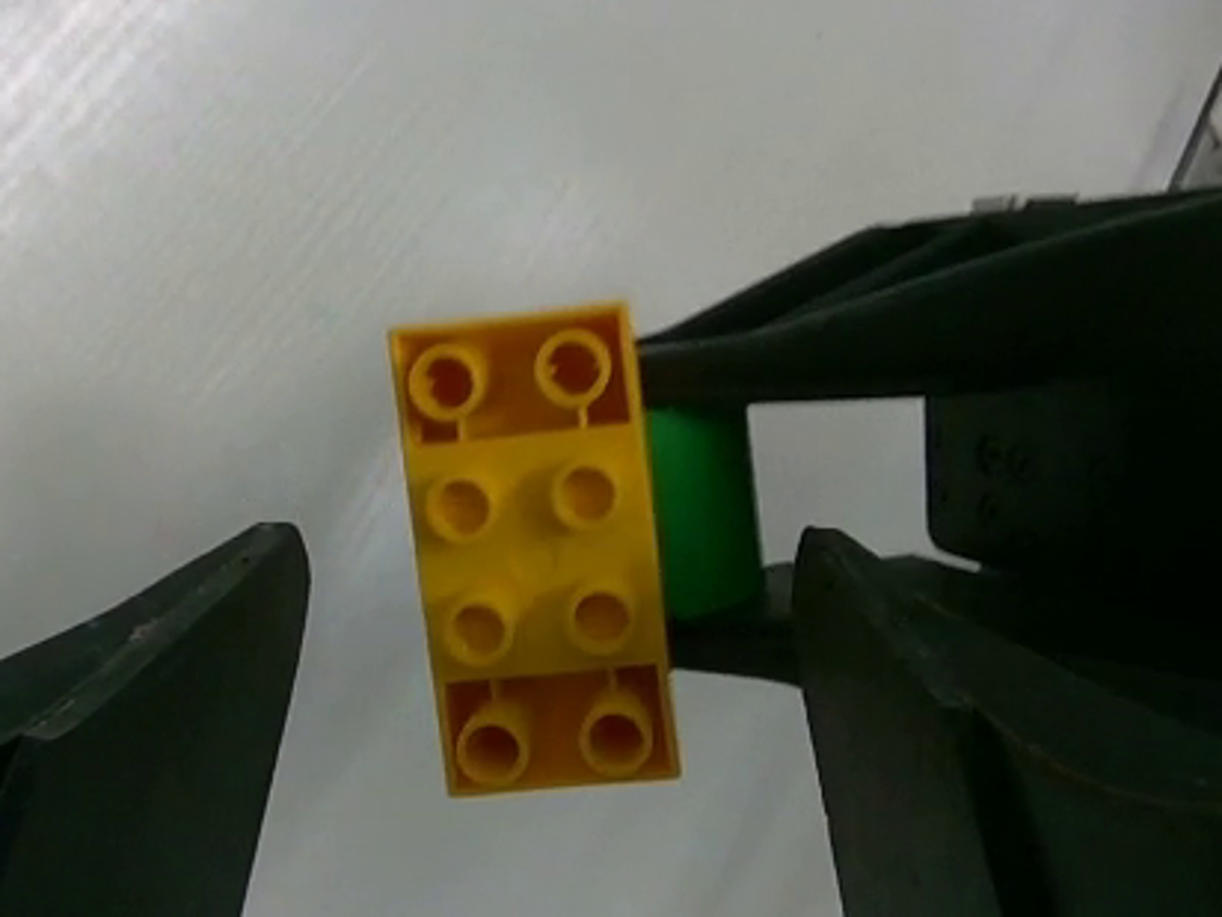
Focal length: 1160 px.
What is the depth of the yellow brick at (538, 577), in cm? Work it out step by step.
Physical span ≈ 6.2 cm
Opposite edges: (509, 319), (563, 785)
Apparent span = √((563 − 509)² + (785 − 319)²) = 469 px
Depth = focal length × physical span ÷ apparent span = 1160 × 6.2 ÷ 469 = 15.3 cm
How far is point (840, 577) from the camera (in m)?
0.122
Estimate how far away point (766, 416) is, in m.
0.430
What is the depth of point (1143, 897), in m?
0.054
